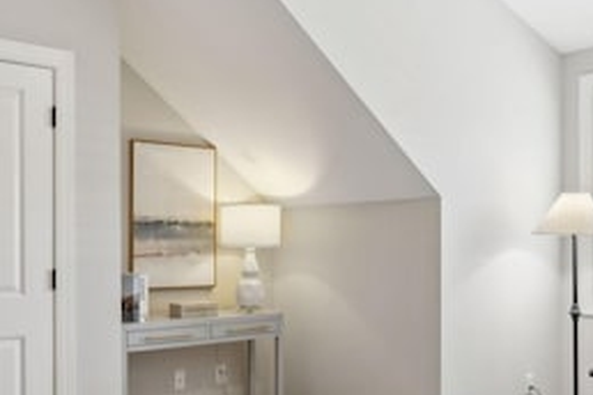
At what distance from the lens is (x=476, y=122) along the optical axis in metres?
3.95

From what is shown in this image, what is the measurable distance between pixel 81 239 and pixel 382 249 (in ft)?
5.53

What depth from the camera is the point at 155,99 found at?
13.8ft

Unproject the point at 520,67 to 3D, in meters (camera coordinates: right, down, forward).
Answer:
(1.28, -0.74, 4.25)

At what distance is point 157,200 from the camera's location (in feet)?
13.6

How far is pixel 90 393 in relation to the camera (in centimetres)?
313

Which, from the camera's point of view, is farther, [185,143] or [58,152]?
[185,143]

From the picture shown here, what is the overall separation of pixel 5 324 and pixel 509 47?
3.10 metres

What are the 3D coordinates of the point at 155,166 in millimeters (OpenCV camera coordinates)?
(-847, -179, 4138)

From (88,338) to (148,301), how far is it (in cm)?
90

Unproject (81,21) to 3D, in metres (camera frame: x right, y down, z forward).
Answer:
(-0.98, -0.79, 3.17)

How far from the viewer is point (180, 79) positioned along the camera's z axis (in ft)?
13.2

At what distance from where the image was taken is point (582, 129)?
173 inches

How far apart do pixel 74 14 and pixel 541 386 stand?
327cm

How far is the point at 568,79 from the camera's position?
448 centimetres

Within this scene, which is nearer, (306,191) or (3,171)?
(3,171)

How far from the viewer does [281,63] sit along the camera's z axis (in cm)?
344

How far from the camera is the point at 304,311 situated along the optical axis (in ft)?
14.5

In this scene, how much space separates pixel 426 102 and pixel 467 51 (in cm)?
46

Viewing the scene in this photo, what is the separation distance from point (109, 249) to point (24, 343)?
578mm

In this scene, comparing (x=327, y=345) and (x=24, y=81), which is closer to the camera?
(x=24, y=81)
